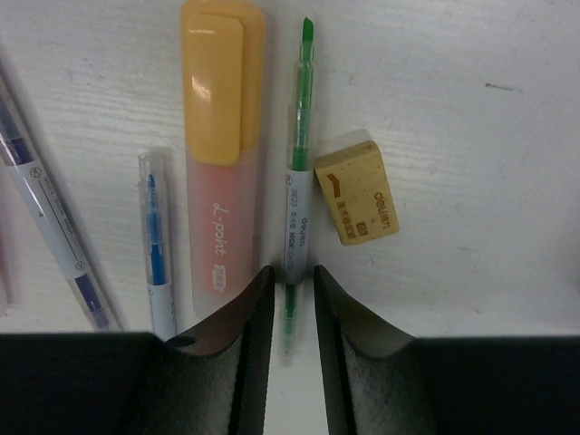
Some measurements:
**Question:** Point (557, 284) or point (365, 235), which one's closer? Answer in a sentence.
**Answer:** Between point (365, 235) and point (557, 284), the one that comes first in depth is point (365, 235).

**Question:** Point (354, 45) or point (309, 307), which one's closer? Answer in a sentence.
**Answer:** Between point (309, 307) and point (354, 45), the one that comes first in depth is point (354, 45).

**Question:** Point (237, 189) or point (119, 268), which one's closer? Answer in a sentence.
**Answer:** Between point (119, 268) and point (237, 189), the one that comes first in depth is point (237, 189).

**Question:** Taking depth into account, what's the distance between point (363, 198) and point (354, 45)? Answer in cm. Answer in a sentence.
**Answer:** The distance from point (363, 198) to point (354, 45) is 4.8 centimetres.

**Question:** How far is point (363, 198) from me, looking through this camera? Answer in cm. Answer in a sentence.
**Answer:** The distance from the camera to point (363, 198) comes out to 12.1 centimetres.

